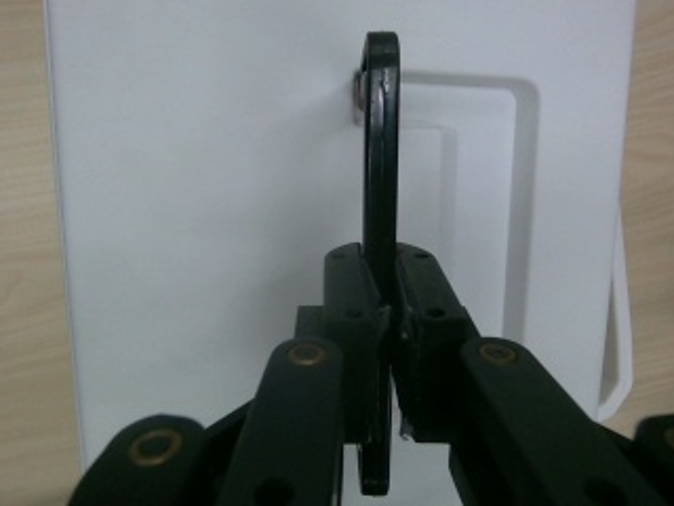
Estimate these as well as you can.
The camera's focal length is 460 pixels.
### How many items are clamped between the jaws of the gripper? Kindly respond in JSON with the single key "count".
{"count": 1}

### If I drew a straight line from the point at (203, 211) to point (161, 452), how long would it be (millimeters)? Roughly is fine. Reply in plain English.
I get 122mm.

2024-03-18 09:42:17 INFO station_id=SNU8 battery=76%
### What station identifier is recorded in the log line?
SNU8

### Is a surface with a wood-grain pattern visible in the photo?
Yes, it is.

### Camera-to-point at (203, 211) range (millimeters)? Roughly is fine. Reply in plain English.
Roughly 168mm from the viewpoint.

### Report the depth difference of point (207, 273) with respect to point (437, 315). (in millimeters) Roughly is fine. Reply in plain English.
Point (207, 273) sits 90mm further back.

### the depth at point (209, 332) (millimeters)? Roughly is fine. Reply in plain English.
Roughly 177mm.

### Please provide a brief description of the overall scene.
A black gripper with two jaws is closed around a long, narrow black item. Beneath it lies a broad white panel with a recessed, right-angled groove, and a pale surface with a wood-grain pattern is visible at both sides.

